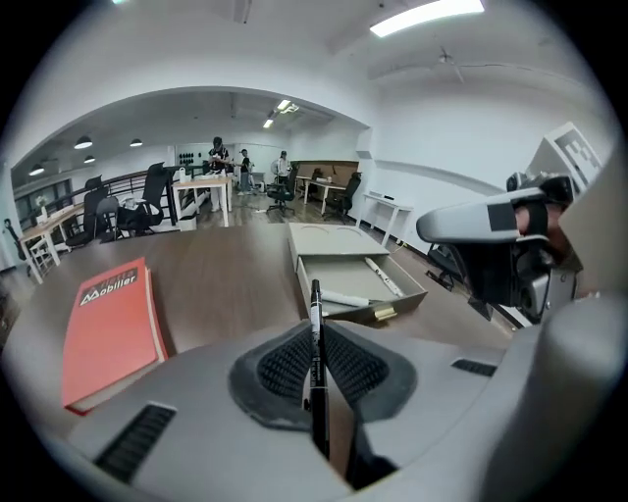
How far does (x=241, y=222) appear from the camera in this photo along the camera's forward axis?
242.1 cm

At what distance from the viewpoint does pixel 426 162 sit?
5.776 feet

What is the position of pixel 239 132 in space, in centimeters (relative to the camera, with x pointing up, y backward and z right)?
(418.0, -413.9, -260.4)

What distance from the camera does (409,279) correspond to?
281 mm

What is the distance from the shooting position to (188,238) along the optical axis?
36.2cm

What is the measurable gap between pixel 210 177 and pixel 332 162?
10.355ft

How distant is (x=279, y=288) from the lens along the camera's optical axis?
263 millimetres

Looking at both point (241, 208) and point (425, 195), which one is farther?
point (241, 208)

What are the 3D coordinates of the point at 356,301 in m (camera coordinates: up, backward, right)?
(-0.085, -0.231, 0.072)

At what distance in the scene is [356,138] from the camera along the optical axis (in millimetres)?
2939

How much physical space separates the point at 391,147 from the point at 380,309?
3096 millimetres

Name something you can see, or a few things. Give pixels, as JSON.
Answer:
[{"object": "black pen", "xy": [315, 315]}]

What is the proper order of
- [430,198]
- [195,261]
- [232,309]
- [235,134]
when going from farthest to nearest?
1. [235,134]
2. [430,198]
3. [195,261]
4. [232,309]

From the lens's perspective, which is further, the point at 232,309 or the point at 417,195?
the point at 417,195

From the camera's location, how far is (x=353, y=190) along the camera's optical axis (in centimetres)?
286.3

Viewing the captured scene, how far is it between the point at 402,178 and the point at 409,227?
2.952ft

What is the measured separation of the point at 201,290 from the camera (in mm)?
222

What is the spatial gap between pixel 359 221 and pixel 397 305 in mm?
2737
